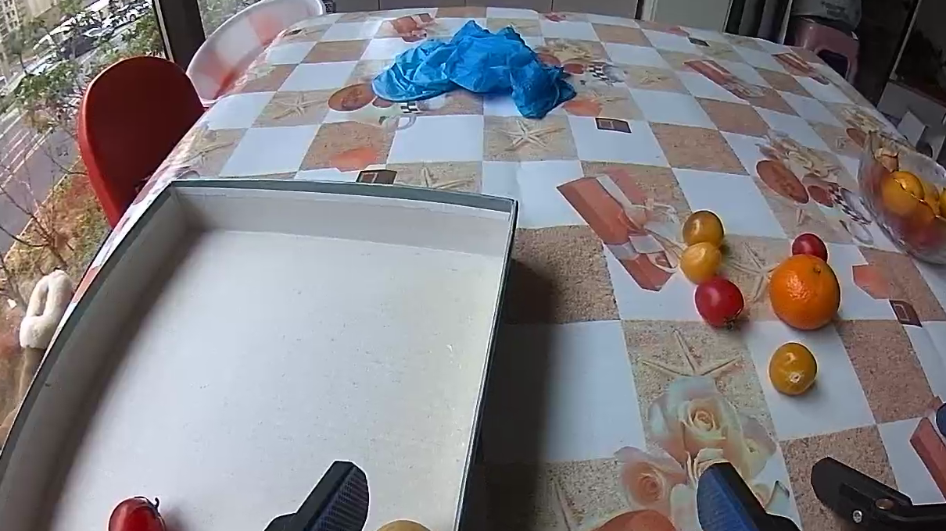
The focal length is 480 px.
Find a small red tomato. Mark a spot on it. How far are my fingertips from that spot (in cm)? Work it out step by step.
Where the fingertips would meet: pixel (531, 462), depth ≈ 13.1 cm
Small red tomato: pixel (720, 301), depth ≈ 21.3 cm
Forward = object depth − fingertip depth = 21.3 − 13.1 = 8.2 cm
Right of the fingertips ≈ 8.8 cm
Down from the fingertips ≈ -5.1 cm
Total distance = √(forward² + right² + down²) = √(8.2² + 8.8² + (-5.1)²) = 13.1 cm
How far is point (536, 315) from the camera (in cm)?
22.3
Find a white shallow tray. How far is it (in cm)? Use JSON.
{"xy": [263, 329], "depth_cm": 20.1}
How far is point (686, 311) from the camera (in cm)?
23.0
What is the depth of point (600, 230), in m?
0.260
